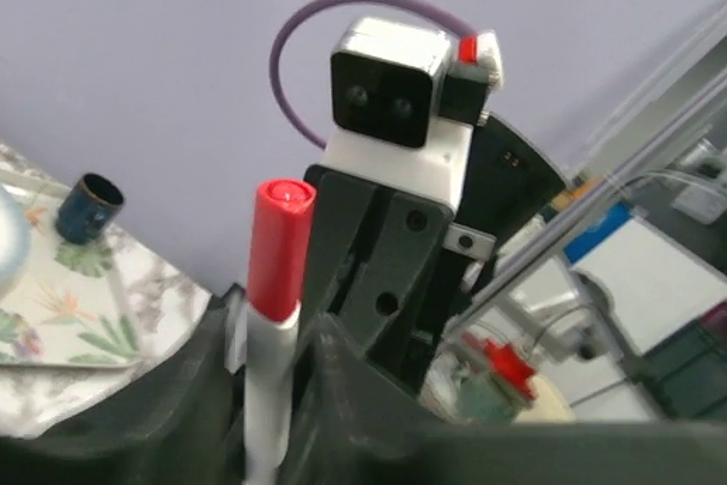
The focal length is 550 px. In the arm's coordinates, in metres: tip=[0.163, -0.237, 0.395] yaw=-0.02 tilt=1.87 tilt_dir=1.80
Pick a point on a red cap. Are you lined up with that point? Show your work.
Red cap: pixel (283, 206)
Going straight down, the gripper lands: below the image
Gap right in the image ≈ -0.025 m
Gap up in the image ≈ -0.024 m (as if seen from straight overhead; perspective puts the point's pixel above the landing spot)
Image right, in the arm's axes = (cos(yaw), sin(yaw)) = (cos(-0.02), sin(-0.02)) = (1.000, -0.020)
Image up, in the arm's axes = (-sin(yaw), cos(yaw)) = (0.020, 1.000)
Move = gap right * image right + gap up * image up = -0.025 * (1.000, -0.020) + (-0.024) * (0.020, 1.000) = (-0.025, -0.024) m
New position = tip + move = (0.163, -0.237) + (-0.025, -0.024) = (0.138, -0.261) m
Distance to move = sqrt((-0.025)^2 + (-0.024)^2) = 0.035 m
Lined up (within 0.02 m)? 0.035 >= 0.02, so no
